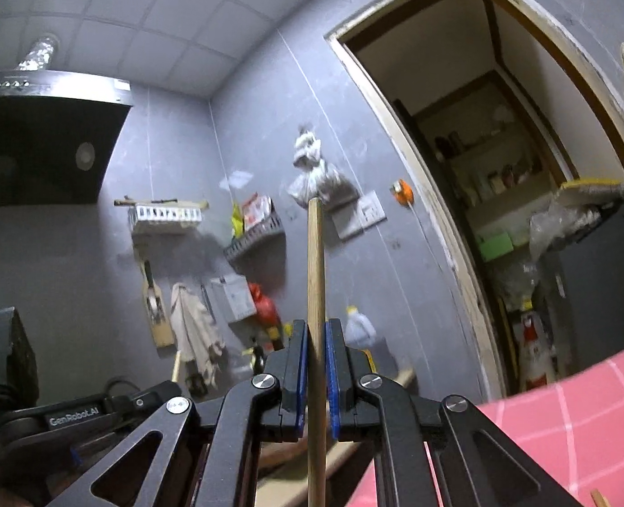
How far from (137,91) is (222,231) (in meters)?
0.89

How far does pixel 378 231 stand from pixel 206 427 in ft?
2.62

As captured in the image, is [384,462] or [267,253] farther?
[267,253]

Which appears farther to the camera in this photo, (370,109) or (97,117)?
(370,109)

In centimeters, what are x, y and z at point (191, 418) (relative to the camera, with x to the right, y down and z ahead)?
(-3.4, 4.6, 6.3)

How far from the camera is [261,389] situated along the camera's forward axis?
0.250ft

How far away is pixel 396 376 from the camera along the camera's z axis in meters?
0.74

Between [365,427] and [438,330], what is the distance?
75.4cm

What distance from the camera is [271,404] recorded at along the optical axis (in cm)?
7.5

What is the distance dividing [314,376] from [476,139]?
2.17 metres

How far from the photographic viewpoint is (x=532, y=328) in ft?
3.95

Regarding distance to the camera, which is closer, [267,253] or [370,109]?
[370,109]

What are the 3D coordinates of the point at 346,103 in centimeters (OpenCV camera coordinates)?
(12.0, -51.6, 85.4)

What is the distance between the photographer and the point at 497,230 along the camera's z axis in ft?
5.40

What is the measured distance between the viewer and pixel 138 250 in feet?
2.67

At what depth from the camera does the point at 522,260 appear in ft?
4.86

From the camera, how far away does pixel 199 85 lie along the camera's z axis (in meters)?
1.26
